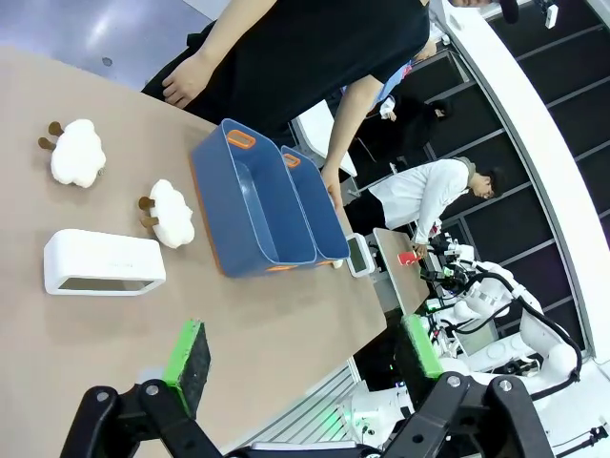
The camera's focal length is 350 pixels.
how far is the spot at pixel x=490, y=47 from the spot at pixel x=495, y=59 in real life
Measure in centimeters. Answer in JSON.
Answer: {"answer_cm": 23.9}
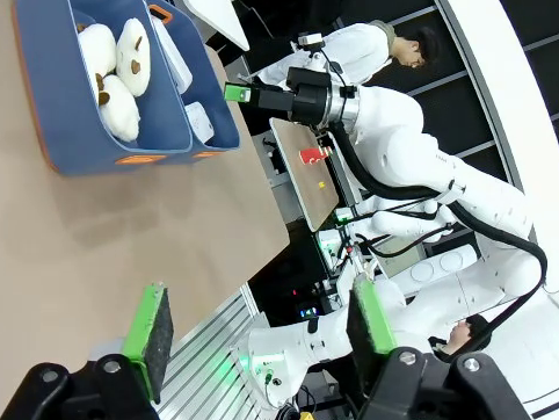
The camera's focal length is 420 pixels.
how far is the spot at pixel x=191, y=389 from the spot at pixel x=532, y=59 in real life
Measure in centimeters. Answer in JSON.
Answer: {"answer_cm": 454.2}
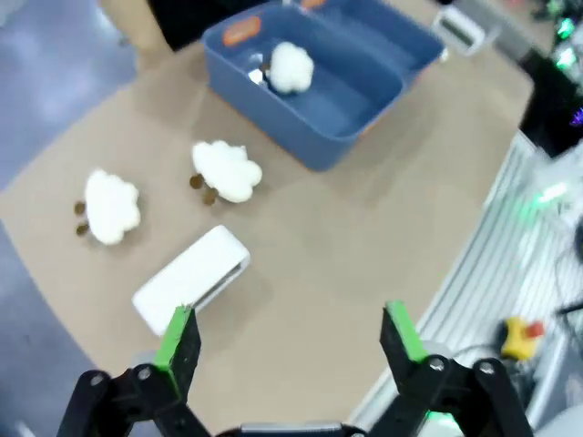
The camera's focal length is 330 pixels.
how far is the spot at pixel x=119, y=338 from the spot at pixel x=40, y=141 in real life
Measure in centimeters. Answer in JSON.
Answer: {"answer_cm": 158.2}
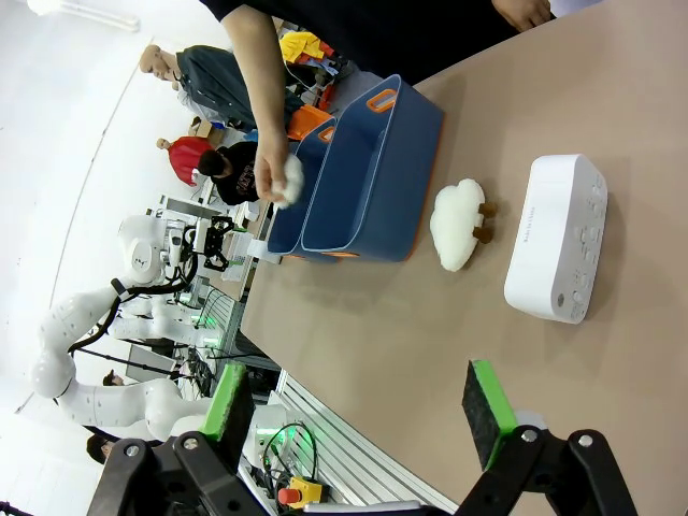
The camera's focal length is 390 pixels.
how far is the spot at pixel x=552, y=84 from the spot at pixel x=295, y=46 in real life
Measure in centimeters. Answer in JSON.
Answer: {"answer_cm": 350.4}
